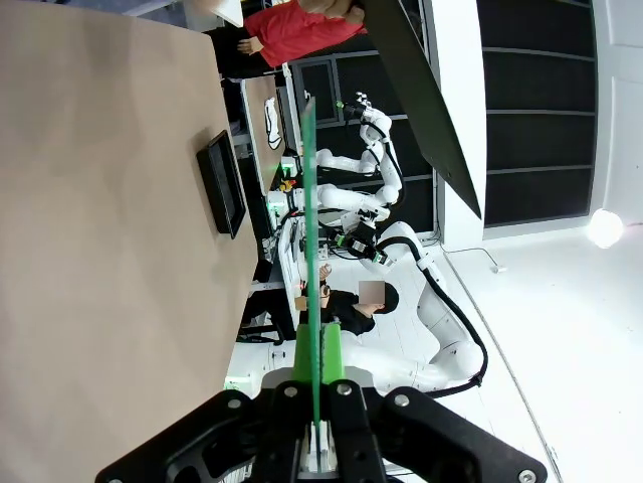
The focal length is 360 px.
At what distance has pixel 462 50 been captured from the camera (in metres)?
3.88

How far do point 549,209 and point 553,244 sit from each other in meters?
0.67

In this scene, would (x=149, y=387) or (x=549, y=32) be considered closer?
(x=149, y=387)

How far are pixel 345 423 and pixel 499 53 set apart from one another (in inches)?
205.94

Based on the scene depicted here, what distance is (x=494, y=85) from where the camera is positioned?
4179mm

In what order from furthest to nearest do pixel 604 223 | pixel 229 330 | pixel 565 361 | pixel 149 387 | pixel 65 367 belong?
pixel 565 361, pixel 604 223, pixel 229 330, pixel 149 387, pixel 65 367

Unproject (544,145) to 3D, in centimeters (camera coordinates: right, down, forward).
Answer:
(330.9, -150.6, 456.8)

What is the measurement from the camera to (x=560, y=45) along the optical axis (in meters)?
3.78

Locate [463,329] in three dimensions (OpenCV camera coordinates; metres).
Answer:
(0.391, 0.226, 0.931)

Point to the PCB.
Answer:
(309, 231)

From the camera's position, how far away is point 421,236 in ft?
17.62

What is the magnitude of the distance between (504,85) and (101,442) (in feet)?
17.41

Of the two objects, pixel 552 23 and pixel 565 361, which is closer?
pixel 565 361

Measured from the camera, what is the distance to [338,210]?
201.5 centimetres

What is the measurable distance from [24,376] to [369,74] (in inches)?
190.13

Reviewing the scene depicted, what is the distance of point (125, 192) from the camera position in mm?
361

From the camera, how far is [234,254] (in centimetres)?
76.6

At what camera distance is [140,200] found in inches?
15.49
